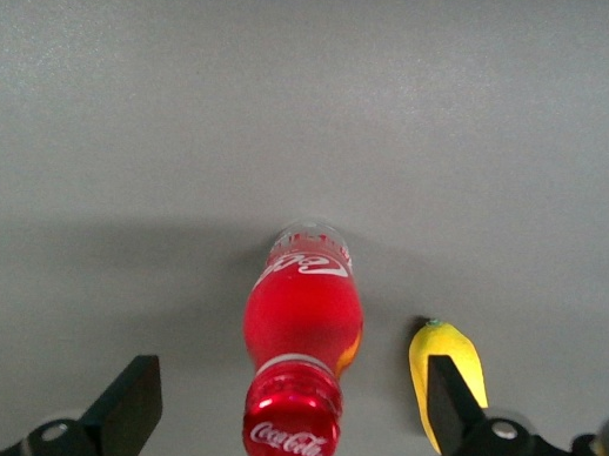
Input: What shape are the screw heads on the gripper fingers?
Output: Round
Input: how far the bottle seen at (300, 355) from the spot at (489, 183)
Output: roughly 20.9 centimeters
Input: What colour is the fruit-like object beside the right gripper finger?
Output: The fruit-like object is yellow.
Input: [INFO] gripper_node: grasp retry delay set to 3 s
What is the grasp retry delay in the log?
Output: 3 s
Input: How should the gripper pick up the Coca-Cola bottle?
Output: Grip it gently around the middle.
